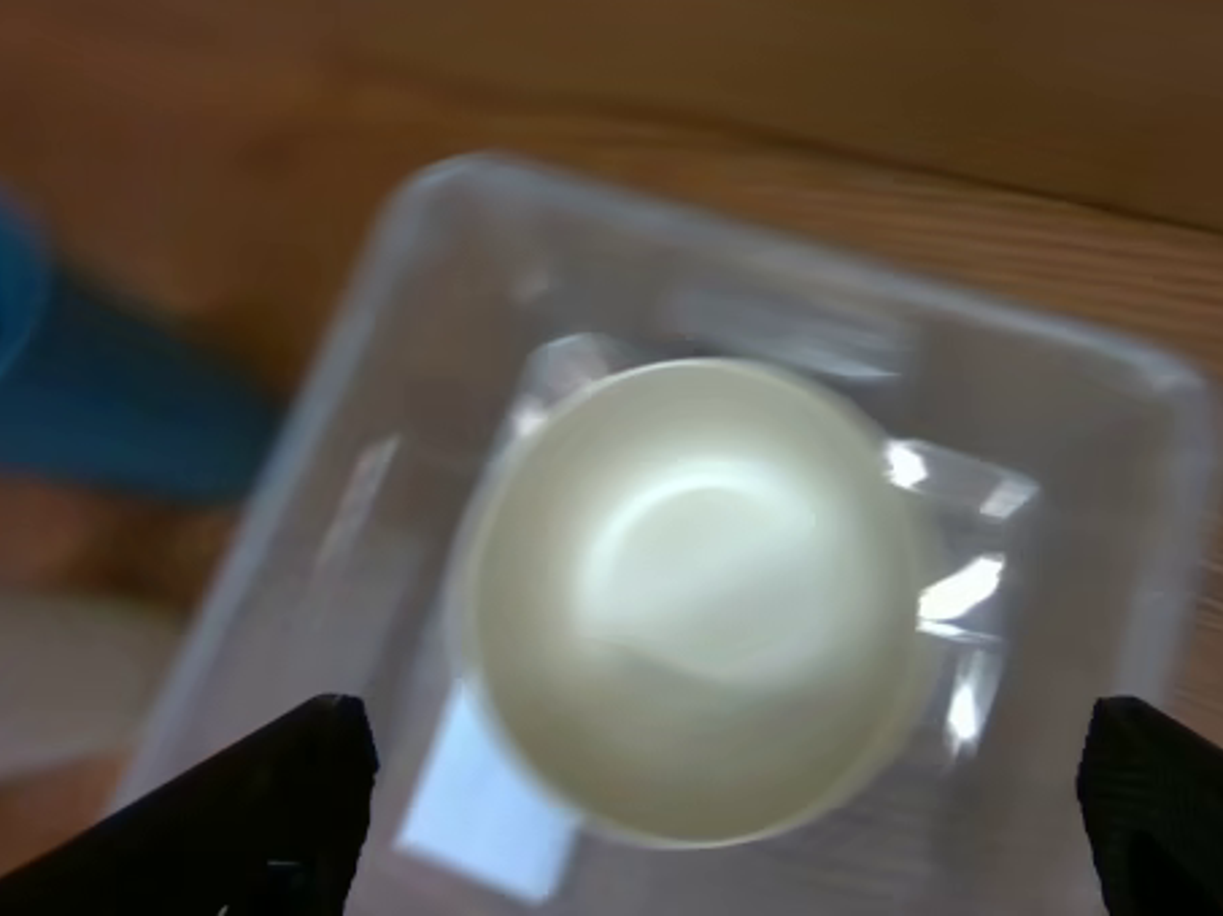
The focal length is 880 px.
- Is the white bowl located at x=695, y=566 over 0.19 m wide? Answer in JSON.
- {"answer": false}
- For the blue cup located at x=28, y=379, the stationary target, which direction must the container located at x=544, y=279 be moved horizontally in the image? Answer in JSON.
- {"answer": "left"}
- Going by the photo, to move the white bowl located at x=695, y=566 to where the blue cup located at x=28, y=379 is, would you go right or left? Answer in JSON.
- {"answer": "left"}
- On screen, must the container located at x=544, y=279 move down or up to reach the white bowl located at x=695, y=566? Answer in JSON.
- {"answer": "down"}
- As seen in the frame, should the blue cup located at x=28, y=379 be carried up or down to reach the white bowl located at x=695, y=566? Answer in JSON.
- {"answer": "down"}
